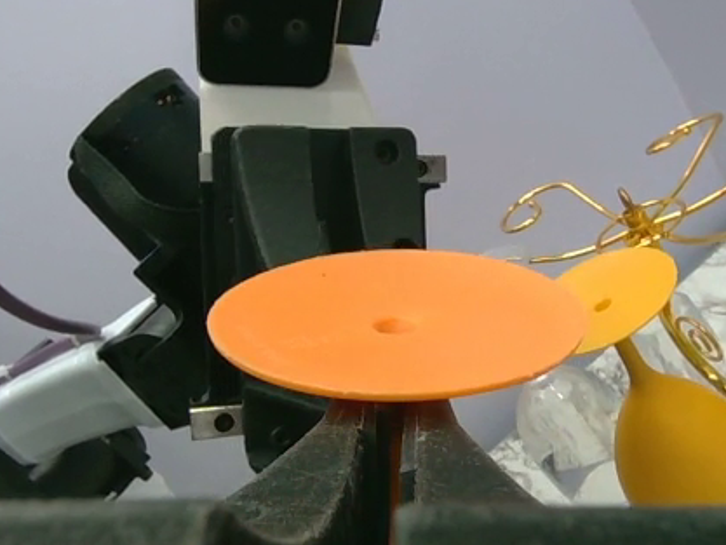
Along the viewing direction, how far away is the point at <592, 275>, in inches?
The depth is 13.0 inches.
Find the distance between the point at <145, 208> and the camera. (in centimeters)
27.9 centimeters or so.
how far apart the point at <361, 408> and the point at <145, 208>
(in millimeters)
Just about 193 millimeters.
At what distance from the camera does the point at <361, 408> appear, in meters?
Somewhere near 0.112 meters.
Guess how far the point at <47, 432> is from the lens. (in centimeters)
Roughly 45.6 centimeters from the viewpoint.
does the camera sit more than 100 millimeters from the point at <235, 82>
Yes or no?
yes
